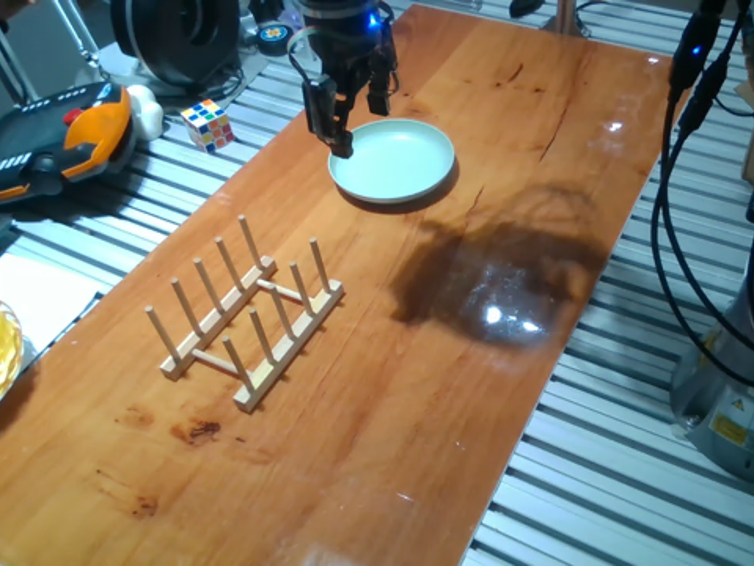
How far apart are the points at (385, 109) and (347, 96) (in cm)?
10.0
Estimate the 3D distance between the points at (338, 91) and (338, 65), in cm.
3.2
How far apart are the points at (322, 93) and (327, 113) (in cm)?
2.4
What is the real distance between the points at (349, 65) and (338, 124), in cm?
6.2
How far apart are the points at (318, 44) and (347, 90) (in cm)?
5.6
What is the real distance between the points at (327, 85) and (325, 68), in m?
0.018
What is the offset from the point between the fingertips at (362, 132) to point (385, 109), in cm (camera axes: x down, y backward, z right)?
-3.1, -1.6, 2.6
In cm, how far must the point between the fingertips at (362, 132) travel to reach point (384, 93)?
5.2
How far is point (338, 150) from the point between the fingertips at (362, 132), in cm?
5.8
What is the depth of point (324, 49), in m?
0.717
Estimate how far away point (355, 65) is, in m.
0.755
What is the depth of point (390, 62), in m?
0.819
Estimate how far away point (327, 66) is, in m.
0.731
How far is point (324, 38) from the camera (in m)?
0.707
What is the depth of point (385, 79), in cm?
81.8
